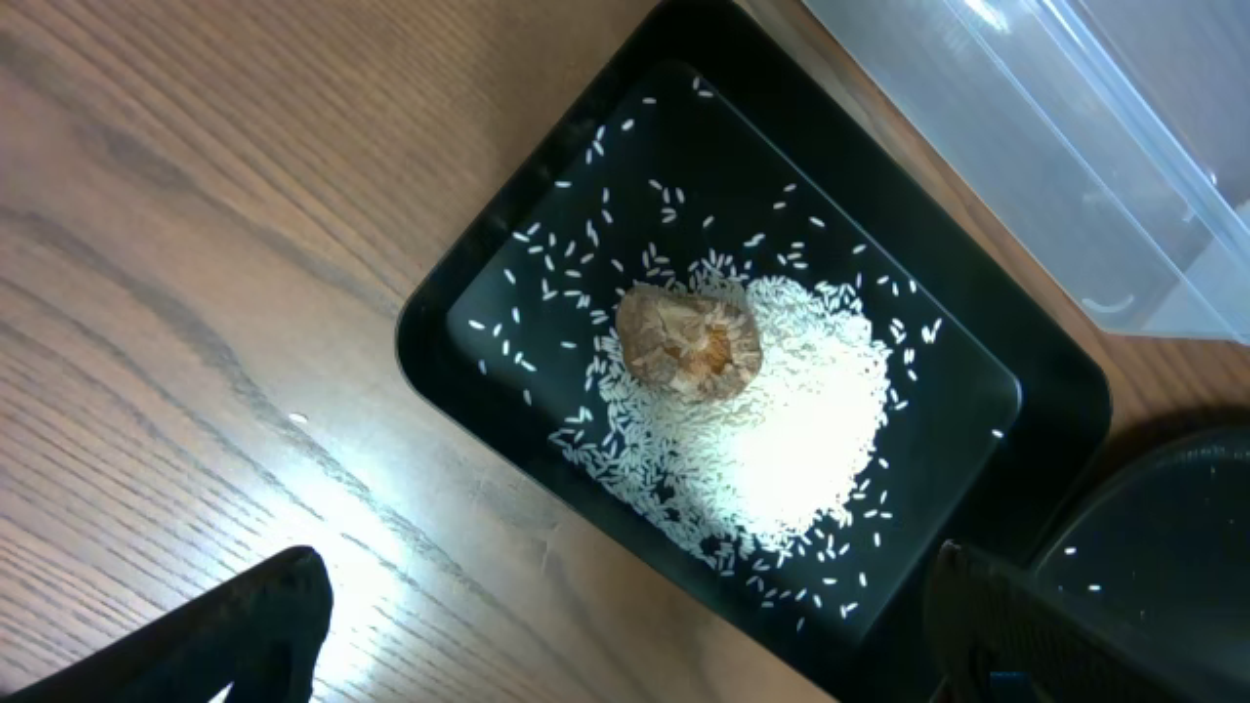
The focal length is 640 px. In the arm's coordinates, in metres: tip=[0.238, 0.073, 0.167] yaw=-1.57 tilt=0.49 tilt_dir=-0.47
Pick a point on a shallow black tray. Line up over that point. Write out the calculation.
Shallow black tray: at (979, 487)
Spot straight below the gripper: (527, 424)
Gap right in the picture ≈ 0.223 m
Gap up in the picture ≈ -0.035 m
Picture right, in the arm's axes = (cos(yaw), sin(yaw)) = (cos(-1.57), sin(-1.57)) = (0.001, -1.000)
Picture up, in the arm's axes = (-sin(yaw), cos(yaw)) = (1.000, 0.001)
Move = gap right × picture right + gap up × picture up = 0.223 × (0.001, -1.000) + (-0.035) × (1.000, 0.001) = (-0.035, -0.223) m
New position = tip + move = (0.238, 0.073) + (-0.035, -0.223) = (0.203, -0.150) m
Distance to move = √((-0.035)² + (-0.223)²) = 0.226 m
Lined up before the move (within 0.02 m)? 0.226 ≥ 0.02, so no
